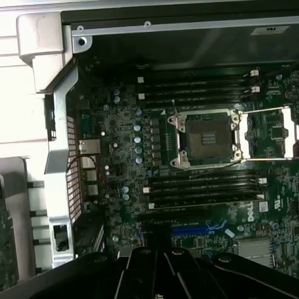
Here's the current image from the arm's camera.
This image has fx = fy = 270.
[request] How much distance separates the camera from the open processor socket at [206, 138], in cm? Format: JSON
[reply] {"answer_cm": 35.4}
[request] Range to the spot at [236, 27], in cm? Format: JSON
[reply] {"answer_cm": 20.7}
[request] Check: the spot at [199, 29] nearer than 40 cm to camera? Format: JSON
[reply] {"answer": true}
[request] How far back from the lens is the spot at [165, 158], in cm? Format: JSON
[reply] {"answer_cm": 35.3}
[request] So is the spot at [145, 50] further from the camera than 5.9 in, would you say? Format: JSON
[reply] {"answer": true}
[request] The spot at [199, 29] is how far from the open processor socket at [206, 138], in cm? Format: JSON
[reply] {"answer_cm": 17.0}
